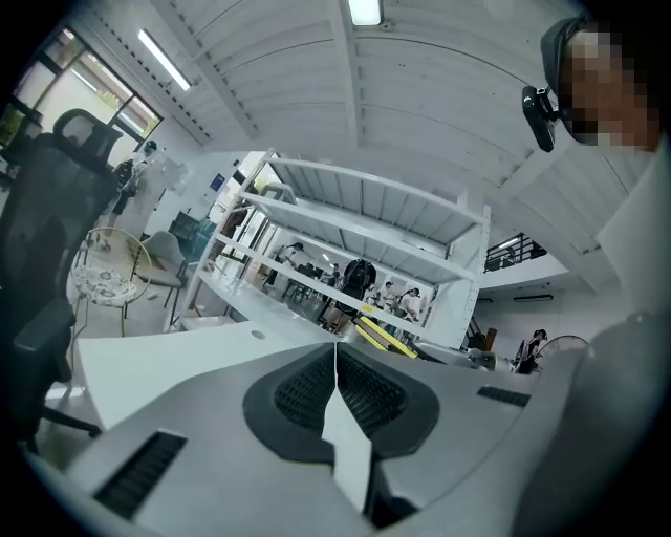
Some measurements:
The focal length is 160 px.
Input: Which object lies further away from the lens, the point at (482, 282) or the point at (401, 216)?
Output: the point at (482, 282)
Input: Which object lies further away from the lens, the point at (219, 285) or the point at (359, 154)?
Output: the point at (359, 154)
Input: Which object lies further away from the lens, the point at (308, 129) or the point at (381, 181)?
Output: the point at (308, 129)
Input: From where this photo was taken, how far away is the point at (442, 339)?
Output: 0.80 meters
